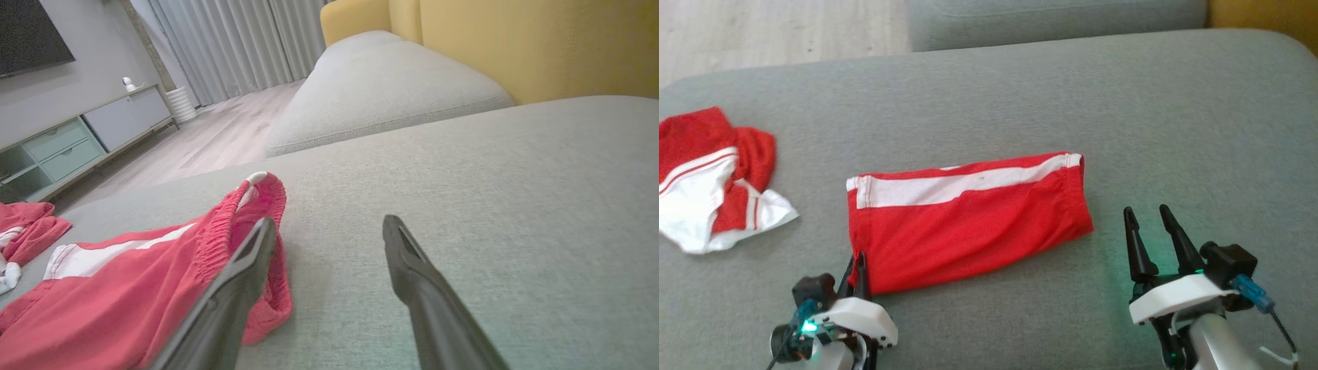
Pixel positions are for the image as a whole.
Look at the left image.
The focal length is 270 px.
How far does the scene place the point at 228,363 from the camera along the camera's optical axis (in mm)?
61

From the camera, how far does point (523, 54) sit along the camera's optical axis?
1.706ft

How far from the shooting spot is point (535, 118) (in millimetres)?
323

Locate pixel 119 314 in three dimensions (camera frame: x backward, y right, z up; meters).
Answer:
(-0.172, -0.146, -0.089)

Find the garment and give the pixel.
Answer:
[114,289]

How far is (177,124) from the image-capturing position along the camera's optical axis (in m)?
2.90

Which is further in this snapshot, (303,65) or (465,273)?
(303,65)

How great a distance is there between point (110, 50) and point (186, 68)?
3.673 ft

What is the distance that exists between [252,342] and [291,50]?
3.77 m

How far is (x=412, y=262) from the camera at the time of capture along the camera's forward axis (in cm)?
8.1

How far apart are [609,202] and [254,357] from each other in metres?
0.26

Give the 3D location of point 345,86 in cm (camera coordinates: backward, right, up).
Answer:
(-74.6, 4.2, 26.6)

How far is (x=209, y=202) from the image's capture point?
0.33m

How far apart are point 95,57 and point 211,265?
10.967 feet

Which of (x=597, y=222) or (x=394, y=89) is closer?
(x=597, y=222)

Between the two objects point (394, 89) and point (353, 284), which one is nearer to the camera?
point (353, 284)

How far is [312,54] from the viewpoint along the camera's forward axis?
3449 mm

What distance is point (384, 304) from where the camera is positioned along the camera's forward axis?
16.1 centimetres
